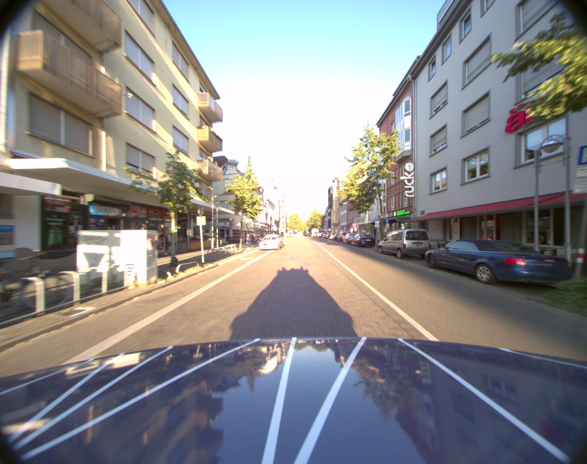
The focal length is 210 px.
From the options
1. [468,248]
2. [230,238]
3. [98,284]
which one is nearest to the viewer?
[98,284]

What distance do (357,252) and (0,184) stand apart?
55.8ft

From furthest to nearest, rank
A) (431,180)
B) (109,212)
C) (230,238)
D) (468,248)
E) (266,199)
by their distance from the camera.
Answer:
(266,199), (230,238), (431,180), (109,212), (468,248)

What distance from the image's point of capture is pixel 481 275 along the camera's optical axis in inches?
253

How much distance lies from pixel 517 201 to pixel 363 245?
12.3 meters

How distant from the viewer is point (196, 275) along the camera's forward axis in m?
8.25

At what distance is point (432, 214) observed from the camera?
16.1 metres

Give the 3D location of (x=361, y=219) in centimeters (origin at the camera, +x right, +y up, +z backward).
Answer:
(1055, 234, -3264)

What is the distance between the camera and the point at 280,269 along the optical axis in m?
9.48

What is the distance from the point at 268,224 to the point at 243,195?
1445 inches

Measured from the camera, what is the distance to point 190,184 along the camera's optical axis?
9.34 meters

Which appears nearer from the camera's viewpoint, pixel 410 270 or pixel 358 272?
pixel 358 272

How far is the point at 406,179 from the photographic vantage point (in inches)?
738

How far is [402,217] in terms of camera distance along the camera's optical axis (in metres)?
21.3

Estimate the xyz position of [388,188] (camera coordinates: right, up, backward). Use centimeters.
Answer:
(1133, 559, -2500)

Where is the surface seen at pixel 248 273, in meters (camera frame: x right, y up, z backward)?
(-1.94, -1.63, -8.68)

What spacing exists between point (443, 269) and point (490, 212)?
4.16m

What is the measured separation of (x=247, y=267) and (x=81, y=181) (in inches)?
289

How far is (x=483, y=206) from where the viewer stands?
11.7 metres

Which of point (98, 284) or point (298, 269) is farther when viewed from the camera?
point (298, 269)

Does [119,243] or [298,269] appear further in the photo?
[298,269]

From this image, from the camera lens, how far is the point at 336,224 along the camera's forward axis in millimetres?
63222

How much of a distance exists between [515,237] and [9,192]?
62.3ft
